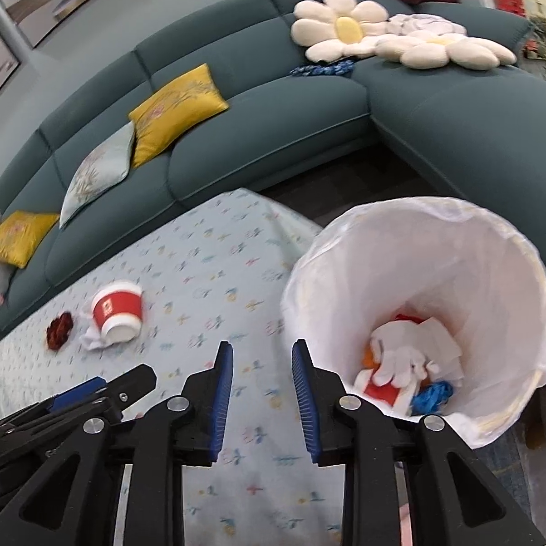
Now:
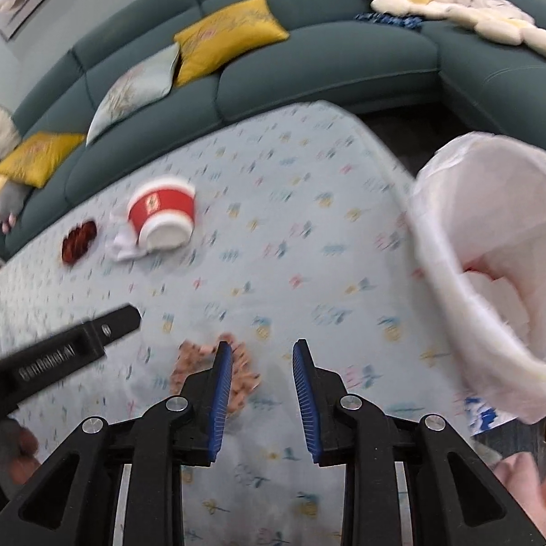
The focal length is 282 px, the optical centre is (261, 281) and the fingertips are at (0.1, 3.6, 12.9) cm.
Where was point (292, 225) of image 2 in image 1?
[208, 319]
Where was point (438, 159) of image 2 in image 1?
[315, 245]
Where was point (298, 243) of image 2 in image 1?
[211, 334]
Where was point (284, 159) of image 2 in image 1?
[206, 256]
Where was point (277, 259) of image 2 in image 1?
[196, 348]
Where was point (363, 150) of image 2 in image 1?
[267, 240]
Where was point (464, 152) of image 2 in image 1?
[346, 229]
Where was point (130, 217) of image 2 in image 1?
[94, 316]
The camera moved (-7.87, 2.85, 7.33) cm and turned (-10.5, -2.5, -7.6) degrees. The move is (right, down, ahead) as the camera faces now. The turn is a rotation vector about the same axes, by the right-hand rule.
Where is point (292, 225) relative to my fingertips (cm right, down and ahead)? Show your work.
Match in image 1: (208, 319)
Lens distortion: small
Without the rotation = (208, 319) rotated by (10.5, 2.5, 7.6) degrees = (220, 261)
Parallax in x = 220 - 292 = -72 px
Pixels from centre = 220 - 261 = -41 px
Depth = (focal length × move right - pixels from centre × move ahead) / parallax = (282 × (-7.87) - (-41) × 7.33) / (-72) = (-2219.34 - (-300.53)) / (-72) = -1918.81 / (-72) = 26.7 cm
Right of the camera = (x - centre x) × depth / focal length = (292 - 261) × 26.7 / 282 = 2.9 cm
Down from the camera = (y - centre y) × depth / focal length = (225 - 281) × 26.7 / 282 = -5.3 cm
Offset = (right, down, depth) - fingertips = (2.9, -5.3, 26.7) - (0.1, 3.6, 12.9) = (2.8, -8.9, 13.8) cm
If I closed now, would that point be between the fingertips? no
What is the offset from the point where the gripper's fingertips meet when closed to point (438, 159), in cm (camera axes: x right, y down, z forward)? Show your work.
Match in image 1: (315, 245)
Lens distortion: too large to triangulate
Estimated depth ≈ 19.1 cm
Right of the camera ≈ 15.2 cm
Down from the camera ≈ -10.5 cm
Offset = (right, down, depth) - fingertips = (15.2, -10.5, 19.1) - (0.1, 3.6, 12.9) = (15.1, -14.1, 6.2) cm
If I closed now, would that point be between the fingertips? no
